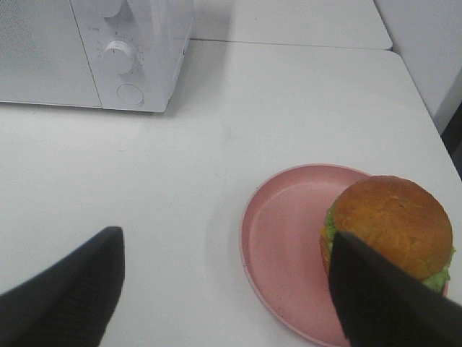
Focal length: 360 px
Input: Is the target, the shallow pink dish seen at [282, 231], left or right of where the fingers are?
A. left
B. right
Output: B.
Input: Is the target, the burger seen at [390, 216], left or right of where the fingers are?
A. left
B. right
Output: B.
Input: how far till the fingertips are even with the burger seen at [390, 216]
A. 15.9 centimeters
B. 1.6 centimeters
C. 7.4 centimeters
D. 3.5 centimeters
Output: A.
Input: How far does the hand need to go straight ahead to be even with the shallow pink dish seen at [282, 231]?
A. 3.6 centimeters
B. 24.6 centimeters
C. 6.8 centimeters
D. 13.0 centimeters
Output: B.
